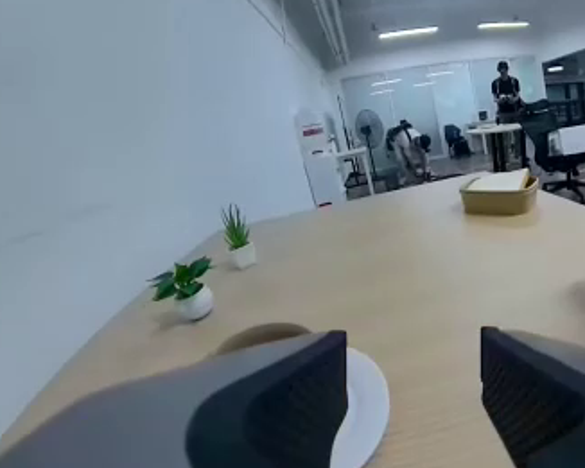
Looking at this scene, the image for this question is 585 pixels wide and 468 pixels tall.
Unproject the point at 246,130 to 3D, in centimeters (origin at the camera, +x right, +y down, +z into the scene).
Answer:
(-28.8, -58.7, 158.6)

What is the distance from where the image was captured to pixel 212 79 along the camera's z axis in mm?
1273

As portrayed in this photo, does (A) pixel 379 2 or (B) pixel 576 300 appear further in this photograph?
(A) pixel 379 2

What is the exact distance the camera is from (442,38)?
3.76 metres

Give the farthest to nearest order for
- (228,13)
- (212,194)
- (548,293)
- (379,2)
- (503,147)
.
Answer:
(379,2) → (503,147) → (228,13) → (212,194) → (548,293)

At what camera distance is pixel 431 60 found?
3.96 m

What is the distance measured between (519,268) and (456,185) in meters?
0.51

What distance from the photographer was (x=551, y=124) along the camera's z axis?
1.60 meters

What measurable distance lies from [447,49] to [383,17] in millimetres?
1422

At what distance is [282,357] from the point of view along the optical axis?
3.12 inches

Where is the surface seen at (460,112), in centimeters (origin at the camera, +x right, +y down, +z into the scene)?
(295.0, -229.9, 400.1)

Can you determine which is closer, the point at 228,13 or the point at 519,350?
the point at 519,350

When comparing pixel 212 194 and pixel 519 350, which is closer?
pixel 519 350

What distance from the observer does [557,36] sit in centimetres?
252.3

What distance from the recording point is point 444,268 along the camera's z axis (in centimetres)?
34.7

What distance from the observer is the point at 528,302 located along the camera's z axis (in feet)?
0.70

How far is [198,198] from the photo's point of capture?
1.07m

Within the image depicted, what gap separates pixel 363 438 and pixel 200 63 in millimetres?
1425

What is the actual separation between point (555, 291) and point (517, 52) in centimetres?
603.3

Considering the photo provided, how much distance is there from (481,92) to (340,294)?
5.44 m

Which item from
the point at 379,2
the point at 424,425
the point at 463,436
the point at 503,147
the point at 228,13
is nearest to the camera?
the point at 463,436

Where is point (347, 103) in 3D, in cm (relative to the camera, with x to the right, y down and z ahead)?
(89.5, -247.4, 474.9)

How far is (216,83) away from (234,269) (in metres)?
1.07
